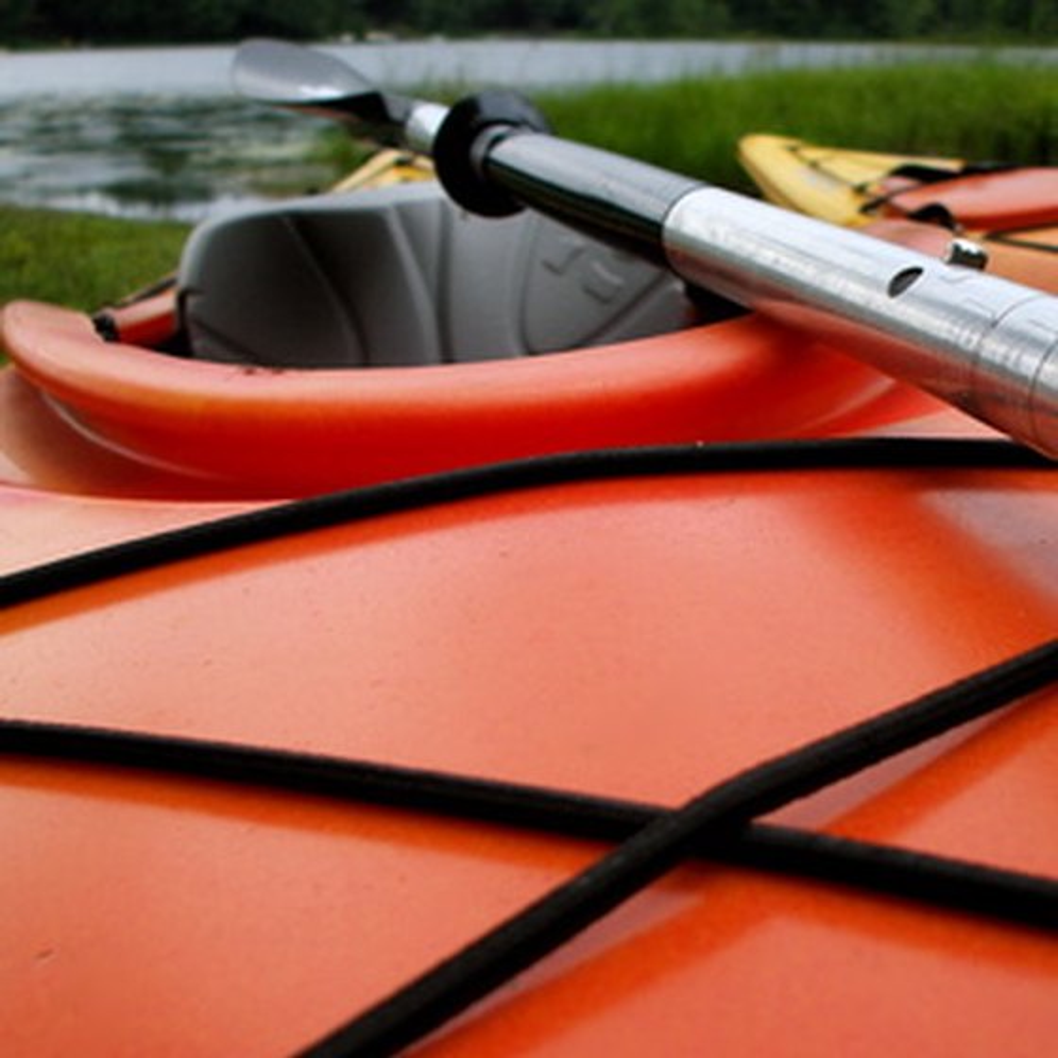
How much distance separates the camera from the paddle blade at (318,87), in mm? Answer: 1862 mm
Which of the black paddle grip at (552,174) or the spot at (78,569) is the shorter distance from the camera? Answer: the spot at (78,569)
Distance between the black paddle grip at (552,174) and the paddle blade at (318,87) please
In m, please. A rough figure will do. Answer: 0.54 m
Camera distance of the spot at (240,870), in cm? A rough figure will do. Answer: 97 cm
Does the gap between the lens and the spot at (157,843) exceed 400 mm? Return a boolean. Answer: true
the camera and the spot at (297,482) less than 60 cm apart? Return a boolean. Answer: false
